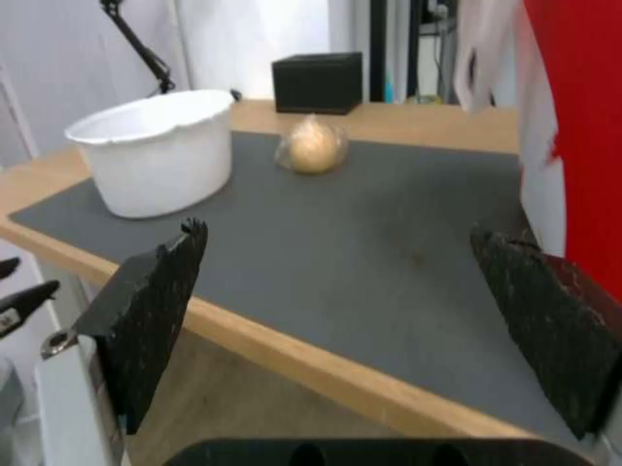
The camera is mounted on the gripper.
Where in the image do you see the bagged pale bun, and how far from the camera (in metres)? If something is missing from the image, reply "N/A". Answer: (313, 146), 0.487 metres
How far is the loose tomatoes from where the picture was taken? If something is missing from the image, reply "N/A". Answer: N/A
